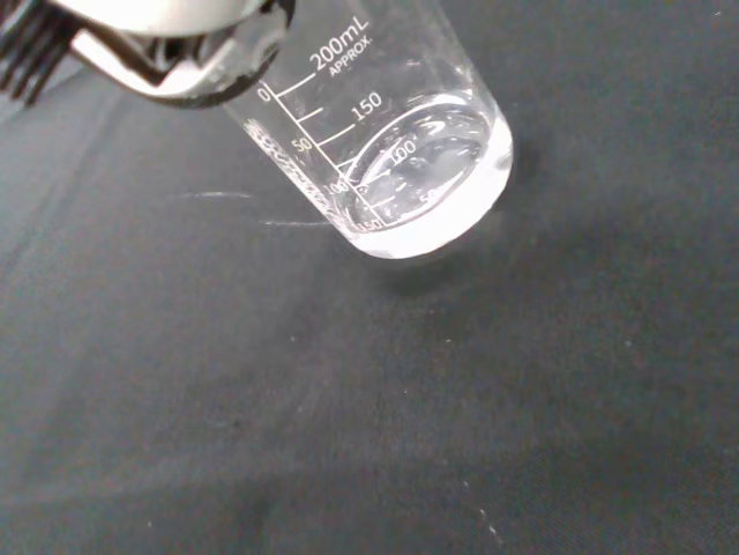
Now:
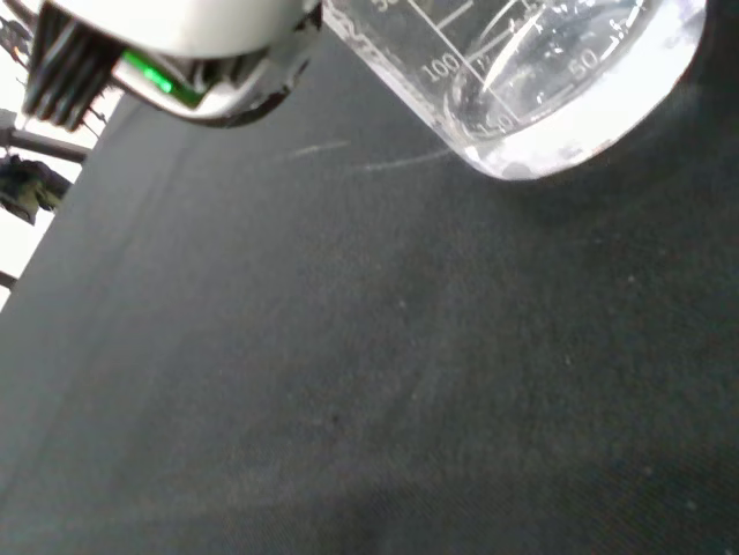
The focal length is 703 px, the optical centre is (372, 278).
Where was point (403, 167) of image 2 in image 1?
[297, 228]
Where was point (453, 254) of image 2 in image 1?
[333, 306]
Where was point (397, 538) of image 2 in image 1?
[283, 508]
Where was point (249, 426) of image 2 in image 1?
[162, 425]
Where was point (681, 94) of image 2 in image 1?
[491, 217]
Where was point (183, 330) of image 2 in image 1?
[91, 339]
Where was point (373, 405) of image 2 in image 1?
[268, 414]
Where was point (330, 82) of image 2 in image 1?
[235, 136]
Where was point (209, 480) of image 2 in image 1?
[125, 467]
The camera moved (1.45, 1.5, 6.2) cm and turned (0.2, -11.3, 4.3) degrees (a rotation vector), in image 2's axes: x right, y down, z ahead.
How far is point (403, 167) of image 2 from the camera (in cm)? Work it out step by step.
Match in image 1: (297, 228)
Lens distortion: small
Corrected for the turn = (297, 228) rotated by (-0.2, 11.3, -4.3) degrees = (433, 231)
Parallax in y = 231 - 167 = 64 px
Pixels from centre = 231 - 278 = -47 px
Depth = (focal length * move down - pixels from centre * move ahead) / parallax = (703 * 1.5 - (-47) * 6.2) / 64 = (1054.5 - (-291.4)) / 64 = 1345.9 / 64 = 21.0 cm
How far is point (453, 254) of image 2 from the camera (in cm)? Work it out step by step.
Match in image 1: (333, 306)
Lens distortion: small
Corrected for the turn = (333, 306) rotated by (-0.2, 11.3, -4.3) degrees = (475, 306)
Parallax in y = 306 - 254 = 52 px
Pixels from centre = 306 - 278 = 28 px
Depth = (focal length * move down - pixels from centre * move ahead) / parallax = (703 * 1.5 - 28 * 6.2) / 52 = (1054.5 - 173.6) / 52 = 880.9 / 52 = 16.9 cm
